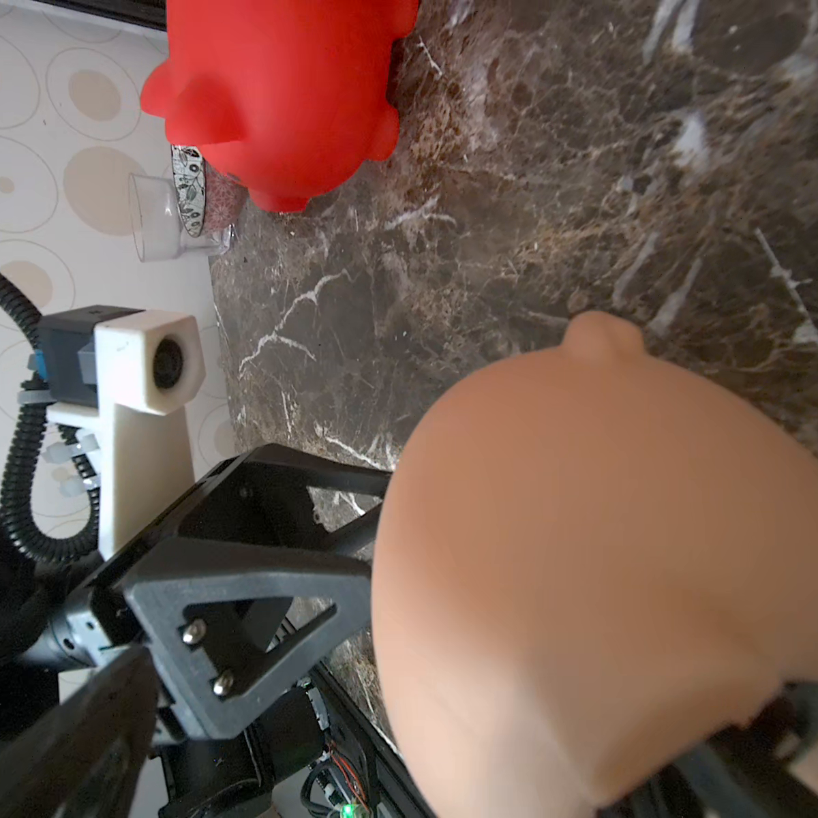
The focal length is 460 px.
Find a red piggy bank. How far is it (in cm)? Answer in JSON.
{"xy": [266, 89], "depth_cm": 19.3}
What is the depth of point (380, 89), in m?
0.222
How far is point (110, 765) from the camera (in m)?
0.082
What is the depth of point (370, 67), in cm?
20.9
